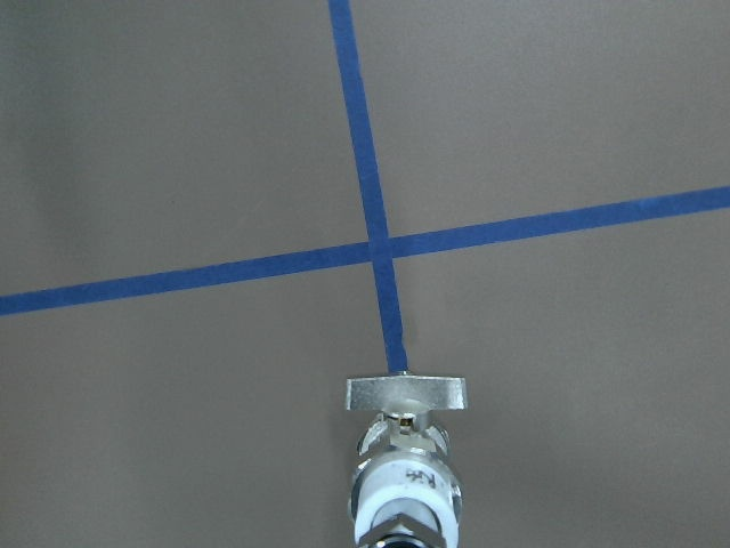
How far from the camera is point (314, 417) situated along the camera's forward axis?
26.2 cm

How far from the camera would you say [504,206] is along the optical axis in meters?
0.25

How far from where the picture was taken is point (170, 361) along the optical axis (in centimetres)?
26.5

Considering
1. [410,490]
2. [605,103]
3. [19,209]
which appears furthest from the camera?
[19,209]

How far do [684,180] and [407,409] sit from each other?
16.5 cm

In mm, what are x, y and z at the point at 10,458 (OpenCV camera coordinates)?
(-187, 98, 276)

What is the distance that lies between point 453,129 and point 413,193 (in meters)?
0.04

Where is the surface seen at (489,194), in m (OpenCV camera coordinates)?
(0.059, -0.036, 0.248)

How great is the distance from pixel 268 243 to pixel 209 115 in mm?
68

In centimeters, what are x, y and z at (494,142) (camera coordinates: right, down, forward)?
(6.0, -6.1, 24.6)

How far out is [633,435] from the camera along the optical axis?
250mm

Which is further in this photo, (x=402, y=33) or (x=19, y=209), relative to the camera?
(x=19, y=209)

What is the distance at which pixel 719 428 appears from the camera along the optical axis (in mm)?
247

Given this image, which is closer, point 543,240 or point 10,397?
point 543,240

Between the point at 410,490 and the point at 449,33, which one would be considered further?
the point at 449,33

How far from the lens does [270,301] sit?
10.20 inches

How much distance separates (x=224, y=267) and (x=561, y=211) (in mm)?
164

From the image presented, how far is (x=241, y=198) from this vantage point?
25.7 cm

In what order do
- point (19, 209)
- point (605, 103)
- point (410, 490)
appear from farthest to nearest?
point (19, 209) → point (605, 103) → point (410, 490)

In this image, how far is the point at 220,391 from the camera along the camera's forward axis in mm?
264

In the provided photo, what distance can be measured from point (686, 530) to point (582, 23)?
24.4cm

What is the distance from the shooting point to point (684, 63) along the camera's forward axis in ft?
0.78

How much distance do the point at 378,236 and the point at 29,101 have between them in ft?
0.61
